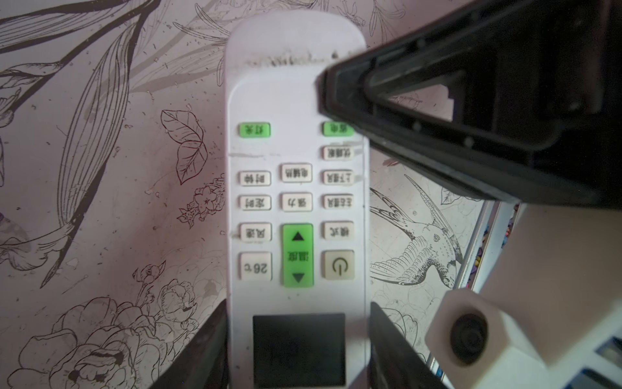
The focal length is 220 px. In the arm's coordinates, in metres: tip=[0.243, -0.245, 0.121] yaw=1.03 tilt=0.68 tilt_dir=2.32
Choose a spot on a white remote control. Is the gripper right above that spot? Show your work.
White remote control: at (296, 202)
Going straight down, the gripper lands at: (296, 316)
Error right in the image ≈ -0.005 m
Error up in the image ≈ 0.044 m
Image right, in the arm's axes = (cos(yaw), sin(yaw)) = (cos(1.03), sin(1.03)) = (0.515, 0.857)
Image up, in the arm's axes = (-sin(yaw), cos(yaw)) = (-0.857, 0.515)
Move = error right × image right + error up × image up = -0.005 × (0.515, 0.857) + 0.044 × (-0.857, 0.515) = (-0.040, 0.018) m
New position = tip + move = (0.243, -0.245) + (-0.040, 0.018) = (0.203, -0.227) m
Distance to move = √((-0.040)² + 0.018²) = 0.044 m
Lined up (within 0.02 m)? 0.044 ≥ 0.02, so no
